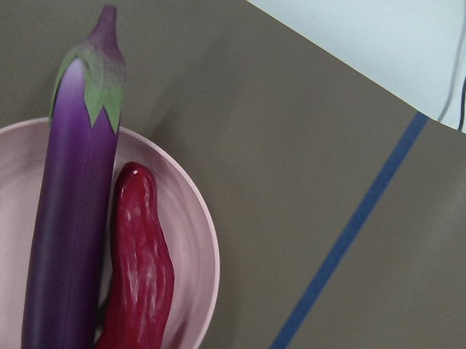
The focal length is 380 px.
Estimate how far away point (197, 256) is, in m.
0.27
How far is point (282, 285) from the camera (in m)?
0.29
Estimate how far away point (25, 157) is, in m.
0.28
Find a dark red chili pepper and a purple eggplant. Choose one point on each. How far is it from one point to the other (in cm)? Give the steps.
Dark red chili pepper: at (135, 275), depth ≈ 24.7 cm
Purple eggplant: at (69, 230), depth ≈ 22.8 cm
Gap across the image ≈ 4.5 cm
Depth gap = 24.7 − 22.8 = 1.9 cm
Total distance = √(gap across the image² + depth gap²) = √(4.5² + 1.9²) = 4.9 cm
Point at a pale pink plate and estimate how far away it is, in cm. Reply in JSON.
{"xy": [18, 146], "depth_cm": 27.5}
